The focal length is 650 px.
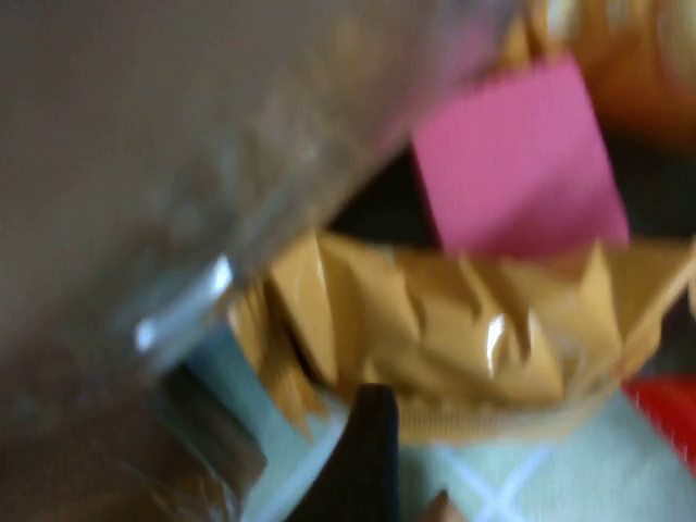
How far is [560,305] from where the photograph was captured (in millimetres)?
131

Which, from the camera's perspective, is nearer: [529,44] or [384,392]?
[384,392]

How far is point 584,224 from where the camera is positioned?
0.595 ft

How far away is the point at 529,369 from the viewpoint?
130mm

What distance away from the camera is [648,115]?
0.633 ft

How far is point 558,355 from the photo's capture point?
0.133 meters

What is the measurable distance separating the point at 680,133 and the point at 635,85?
0.064ft

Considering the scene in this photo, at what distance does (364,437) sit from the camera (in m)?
0.091

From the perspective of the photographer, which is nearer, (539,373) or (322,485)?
(322,485)

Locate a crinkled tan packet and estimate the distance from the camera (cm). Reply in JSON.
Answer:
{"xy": [469, 325], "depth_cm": 13.0}

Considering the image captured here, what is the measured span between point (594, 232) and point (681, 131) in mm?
44

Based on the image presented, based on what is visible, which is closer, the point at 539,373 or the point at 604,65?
the point at 539,373

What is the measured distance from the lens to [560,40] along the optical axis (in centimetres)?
19.2

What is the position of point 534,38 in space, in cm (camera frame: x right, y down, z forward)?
(5.5, -6.7, 19.2)

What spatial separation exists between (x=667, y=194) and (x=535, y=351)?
9.4 centimetres

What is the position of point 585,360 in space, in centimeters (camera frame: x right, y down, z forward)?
(4.9, 1.8, 13.3)

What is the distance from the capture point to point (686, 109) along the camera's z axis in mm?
189
